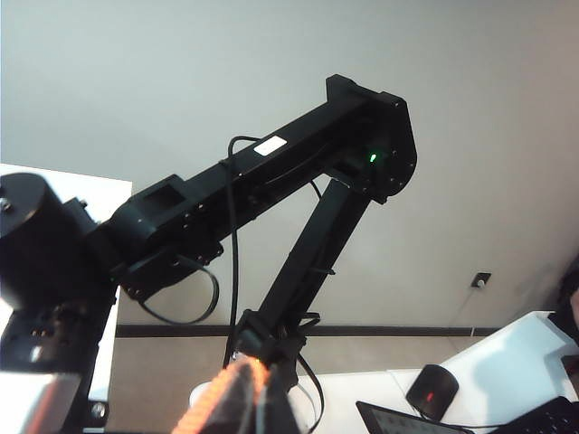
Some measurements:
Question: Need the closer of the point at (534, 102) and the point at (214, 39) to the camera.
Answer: The nearer one is the point at (214, 39).

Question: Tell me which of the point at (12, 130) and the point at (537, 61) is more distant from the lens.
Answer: The point at (537, 61) sits farther back.

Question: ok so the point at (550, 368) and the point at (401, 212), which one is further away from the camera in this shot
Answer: Looks like the point at (401, 212).

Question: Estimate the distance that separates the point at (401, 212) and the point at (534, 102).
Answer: About 63 cm.

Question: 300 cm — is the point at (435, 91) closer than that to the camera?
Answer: yes

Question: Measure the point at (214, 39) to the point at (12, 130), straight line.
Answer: ~56 cm

